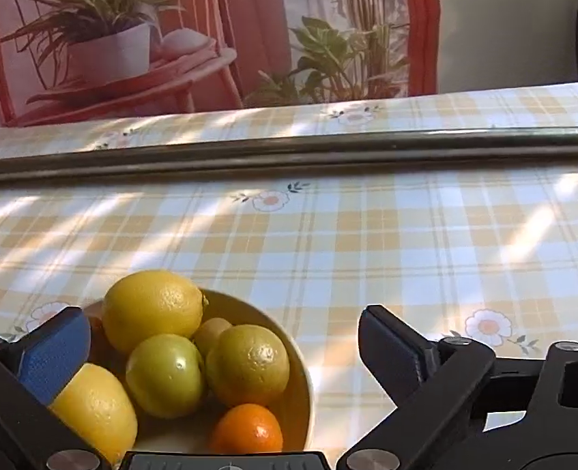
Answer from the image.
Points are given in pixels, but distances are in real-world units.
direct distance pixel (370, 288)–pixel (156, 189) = 23.9 cm
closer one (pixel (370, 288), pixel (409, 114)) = pixel (370, 288)
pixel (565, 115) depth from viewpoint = 49.1 cm
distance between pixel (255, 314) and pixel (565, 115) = 41.2 cm
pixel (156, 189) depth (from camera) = 47.9 cm
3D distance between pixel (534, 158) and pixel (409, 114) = 15.4 cm
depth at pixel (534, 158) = 43.2 cm
